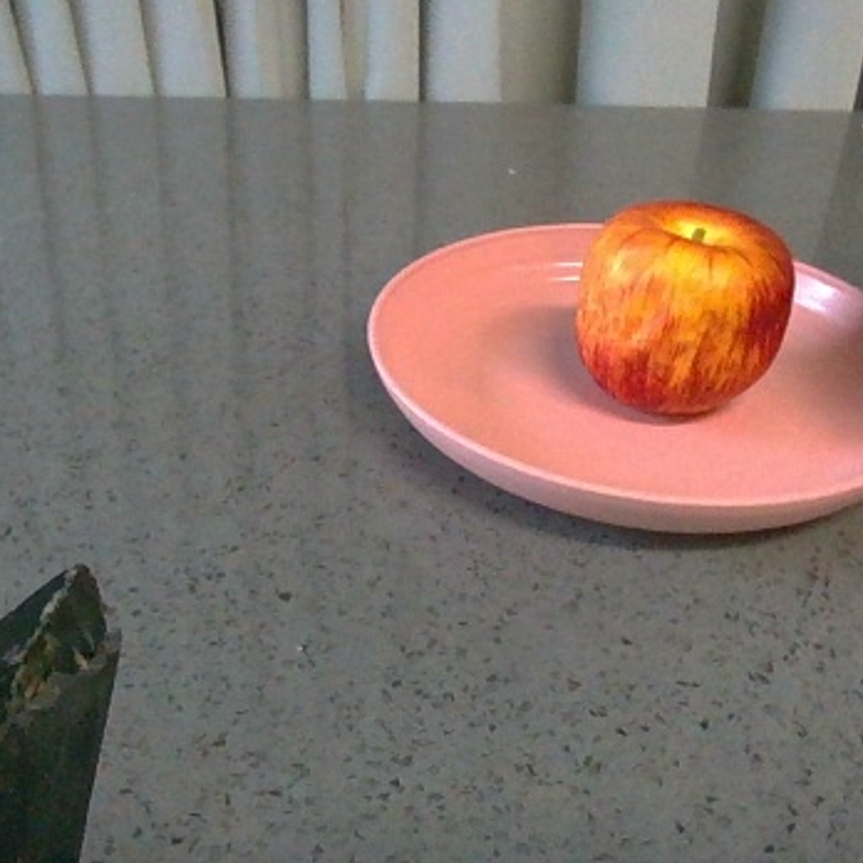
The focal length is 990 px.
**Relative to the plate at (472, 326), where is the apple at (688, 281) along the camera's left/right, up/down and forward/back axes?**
right 60 mm, then up 10 mm, then back 85 mm

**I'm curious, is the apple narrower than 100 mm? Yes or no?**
yes

